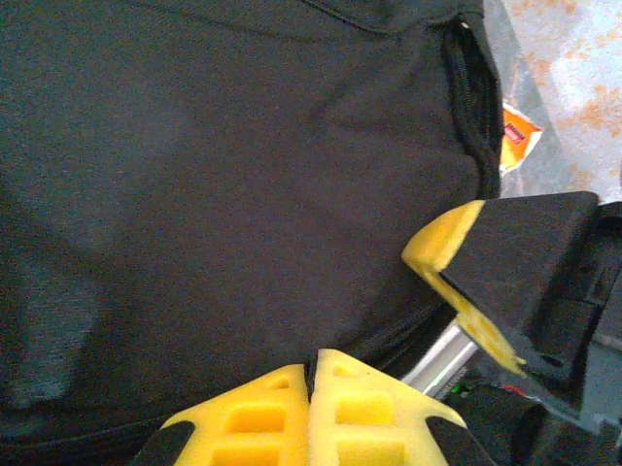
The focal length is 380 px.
[request] How far into the scene is the point at x=564, y=46, counting from the camera? [cm]
[reply] 40.4
[request] For this image, is the camera closer to the point at x=543, y=442 or not, when compared with the point at x=581, y=198?
[reply] Nope.
[request] Give me the range from the camera to the point at x=527, y=111. [cm]
[reply] 40.1
[request] how about the point at x=570, y=171, is it farther than 20 centimetres from the camera
[reply] Yep.
[request] Depth of the point at x=306, y=104 from the viewer? [cm]
[reply] 19.8
[request] i need the depth for the point at x=356, y=233
[cm]
[reply] 19.2
